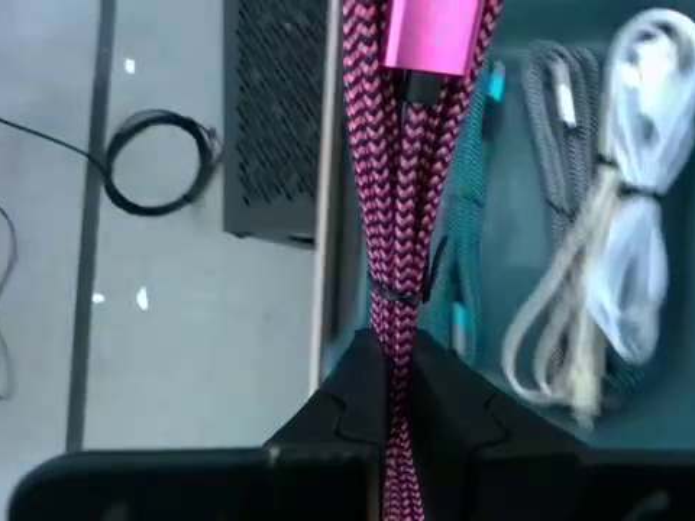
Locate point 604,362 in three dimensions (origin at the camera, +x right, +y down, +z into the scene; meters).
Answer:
(0.105, 0.042, 0.190)

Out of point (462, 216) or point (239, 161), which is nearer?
point (462, 216)

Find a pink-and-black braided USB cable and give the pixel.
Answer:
[390, 217]

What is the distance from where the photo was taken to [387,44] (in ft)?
0.26

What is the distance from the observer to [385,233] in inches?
3.60

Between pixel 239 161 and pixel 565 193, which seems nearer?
pixel 565 193

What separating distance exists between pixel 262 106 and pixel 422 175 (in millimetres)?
542

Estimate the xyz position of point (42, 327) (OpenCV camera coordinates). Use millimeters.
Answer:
(-965, 213, 1468)

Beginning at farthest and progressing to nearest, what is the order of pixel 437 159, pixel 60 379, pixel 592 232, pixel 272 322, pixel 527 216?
pixel 60 379
pixel 272 322
pixel 527 216
pixel 592 232
pixel 437 159

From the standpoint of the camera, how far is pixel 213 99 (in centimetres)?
130.9

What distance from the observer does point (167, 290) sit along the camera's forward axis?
1.31 m

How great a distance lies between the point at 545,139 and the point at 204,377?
120.2 centimetres

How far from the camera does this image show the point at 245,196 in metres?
0.59

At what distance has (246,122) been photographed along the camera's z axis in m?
0.59

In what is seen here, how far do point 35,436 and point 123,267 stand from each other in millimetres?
634

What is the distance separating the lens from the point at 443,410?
69 mm

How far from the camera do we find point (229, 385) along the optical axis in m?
1.23

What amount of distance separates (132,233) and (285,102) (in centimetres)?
96.8
